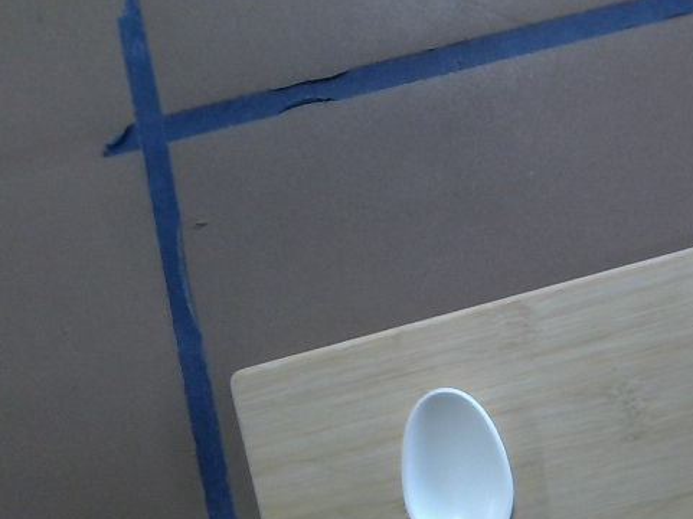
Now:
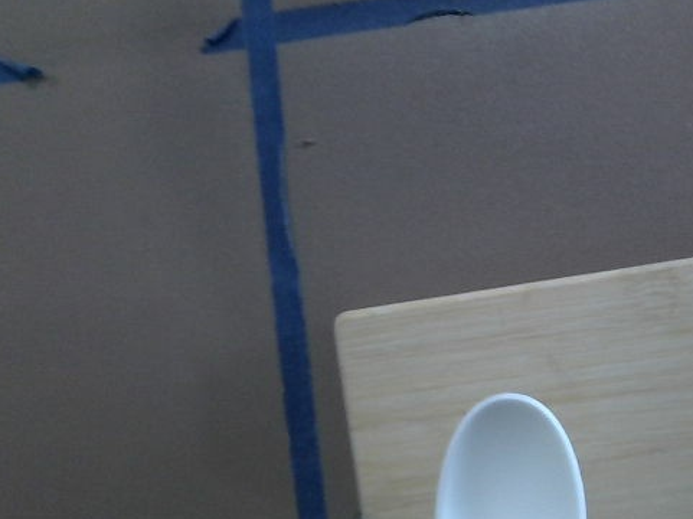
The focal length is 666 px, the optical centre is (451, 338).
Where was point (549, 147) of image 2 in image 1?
[412, 207]
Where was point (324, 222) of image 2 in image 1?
[221, 292]
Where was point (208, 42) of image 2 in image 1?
[107, 147]
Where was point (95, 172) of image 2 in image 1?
[15, 269]
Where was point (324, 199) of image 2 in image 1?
[219, 272]
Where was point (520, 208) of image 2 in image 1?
[392, 262]
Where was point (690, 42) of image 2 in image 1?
[523, 105]
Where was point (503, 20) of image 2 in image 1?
[361, 103]
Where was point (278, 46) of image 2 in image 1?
[169, 144]
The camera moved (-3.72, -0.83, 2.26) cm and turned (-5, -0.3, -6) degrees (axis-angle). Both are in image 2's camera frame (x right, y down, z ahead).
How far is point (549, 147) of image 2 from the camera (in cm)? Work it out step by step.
In image 1: (412, 207)
Lens distortion: small
Corrected for the turn = (412, 207) rotated by (5, 0.3, 6) degrees = (432, 142)
Parallax in x = 432 − 549 = -117 px
Pixels from centre = 432 − 451 = -19 px
Depth = (focal length × move right − pixels from centre × move ahead) ÷ parallax = (666 × (-3.72) − (-19) × 2.26) ÷ (-117) = (-2477.52 − (-42.94)) ÷ (-117) = -2434.58 ÷ (-117) = 20.8 cm
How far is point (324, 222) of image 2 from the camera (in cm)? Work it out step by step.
In image 1: (221, 292)
Lens distortion: small
Corrected for the turn = (221, 292) rotated by (5, 0.3, 6) degrees = (231, 209)
Parallax in x = 231 − 324 = -93 px
Pixels from centre = 231 − 451 = -220 px
Depth = (focal length × move right − pixels from centre × move ahead) ÷ parallax = (666 × (-3.72) − (-220) × 2.26) ÷ (-93) = (-2477.52 − (-497.2)) ÷ (-93) = -1980.32 ÷ (-93) = 21.3 cm
